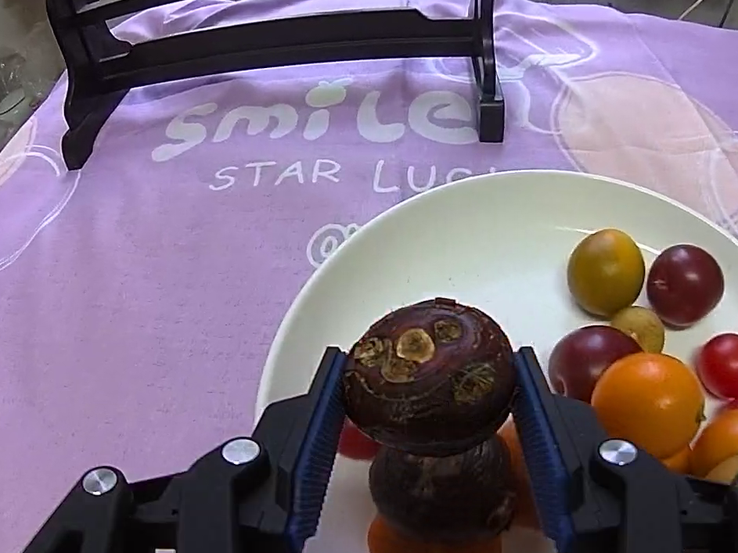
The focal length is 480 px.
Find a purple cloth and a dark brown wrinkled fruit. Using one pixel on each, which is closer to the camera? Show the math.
Purple cloth: pixel (97, 315), depth ≈ 22.4 cm
Dark brown wrinkled fruit: pixel (427, 378), depth ≈ 10.4 cm
Compare the depths: 10.4 < 22.4
Closer to the camera: dark brown wrinkled fruit
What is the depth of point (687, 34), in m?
0.415
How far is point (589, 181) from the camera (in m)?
0.247
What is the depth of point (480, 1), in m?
0.307
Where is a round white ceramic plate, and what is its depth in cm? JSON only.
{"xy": [462, 224], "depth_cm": 24.0}
